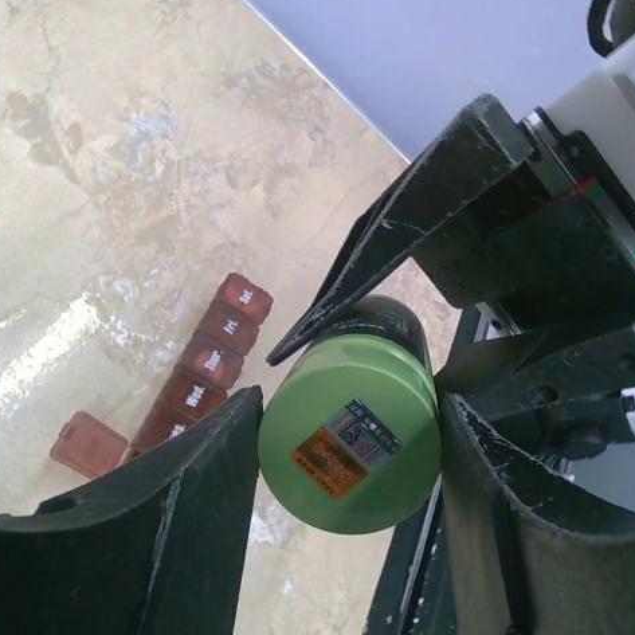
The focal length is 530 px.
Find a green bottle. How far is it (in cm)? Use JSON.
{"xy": [351, 446], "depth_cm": 13.9}
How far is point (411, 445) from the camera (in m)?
0.14
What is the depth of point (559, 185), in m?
0.16
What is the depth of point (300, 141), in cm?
51.8
